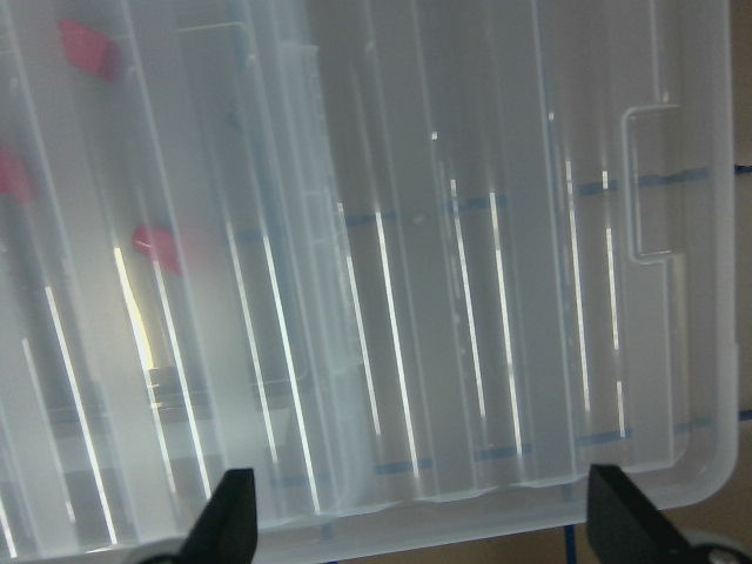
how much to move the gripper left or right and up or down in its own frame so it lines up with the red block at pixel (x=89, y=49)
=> 16 cm left / 17 cm up.
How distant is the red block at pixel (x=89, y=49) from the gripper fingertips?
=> 27 cm.
